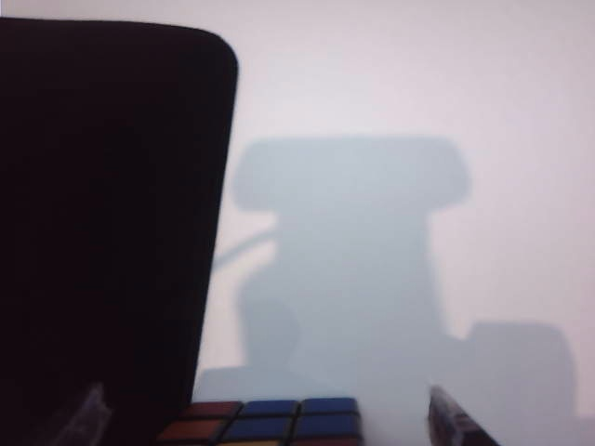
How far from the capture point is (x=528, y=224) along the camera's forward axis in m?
0.145

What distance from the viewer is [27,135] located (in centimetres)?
16.2

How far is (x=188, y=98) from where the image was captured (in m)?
0.158

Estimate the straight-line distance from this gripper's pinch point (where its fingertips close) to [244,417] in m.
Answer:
0.044

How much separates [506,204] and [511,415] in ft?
0.228

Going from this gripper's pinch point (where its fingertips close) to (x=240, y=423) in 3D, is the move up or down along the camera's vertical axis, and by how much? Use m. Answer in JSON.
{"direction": "down", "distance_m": 0.024}

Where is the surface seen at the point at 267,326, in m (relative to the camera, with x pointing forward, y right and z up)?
(0.148, -0.012, -0.037)

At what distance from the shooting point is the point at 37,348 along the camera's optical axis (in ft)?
0.496

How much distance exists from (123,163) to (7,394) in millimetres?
92

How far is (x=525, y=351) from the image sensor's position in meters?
0.140

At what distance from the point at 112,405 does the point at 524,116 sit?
0.175 meters

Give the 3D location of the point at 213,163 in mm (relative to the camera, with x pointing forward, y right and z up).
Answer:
(155, -33, 21)

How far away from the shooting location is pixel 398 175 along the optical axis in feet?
0.494

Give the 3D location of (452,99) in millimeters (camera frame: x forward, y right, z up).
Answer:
(152, 54, 44)

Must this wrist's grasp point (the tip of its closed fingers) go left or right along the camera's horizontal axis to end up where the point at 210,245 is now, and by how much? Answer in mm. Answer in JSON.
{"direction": "left", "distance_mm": 24}

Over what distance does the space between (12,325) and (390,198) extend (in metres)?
0.143

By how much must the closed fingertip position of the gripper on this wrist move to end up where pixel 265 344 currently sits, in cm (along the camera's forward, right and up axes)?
(5.2, -0.4, -0.6)

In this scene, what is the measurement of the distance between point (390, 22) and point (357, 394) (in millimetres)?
134

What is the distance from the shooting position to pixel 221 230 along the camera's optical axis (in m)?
0.153

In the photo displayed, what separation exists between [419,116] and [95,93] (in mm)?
122

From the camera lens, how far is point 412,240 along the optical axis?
0.147 metres

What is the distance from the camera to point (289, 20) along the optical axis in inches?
6.34
